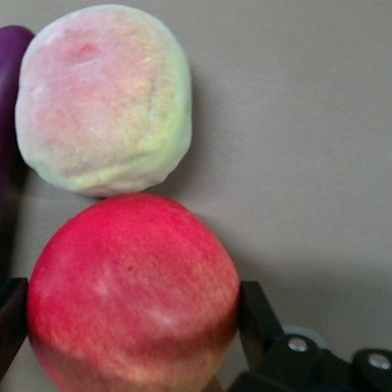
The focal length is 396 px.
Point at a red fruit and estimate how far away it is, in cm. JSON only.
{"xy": [132, 294], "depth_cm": 12.3}
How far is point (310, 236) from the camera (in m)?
0.184
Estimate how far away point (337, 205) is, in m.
0.184
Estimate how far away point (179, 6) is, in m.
0.209
